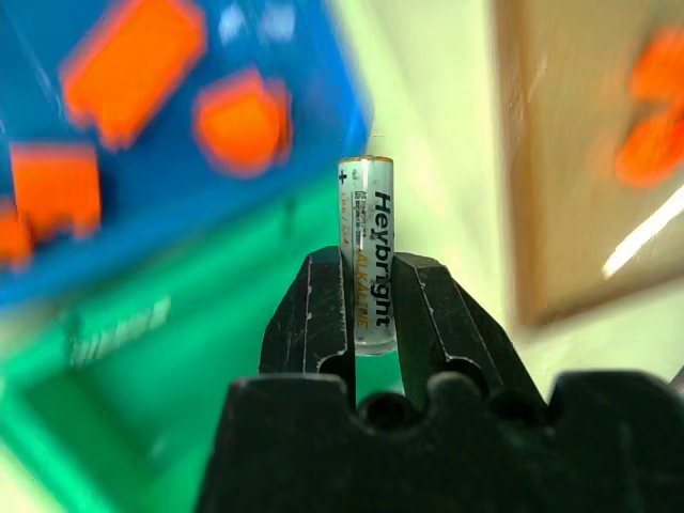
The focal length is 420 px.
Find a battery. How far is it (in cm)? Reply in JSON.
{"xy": [366, 253], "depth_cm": 10.3}
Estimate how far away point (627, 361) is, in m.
0.352
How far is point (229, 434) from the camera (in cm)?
5.3
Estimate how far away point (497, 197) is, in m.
0.273
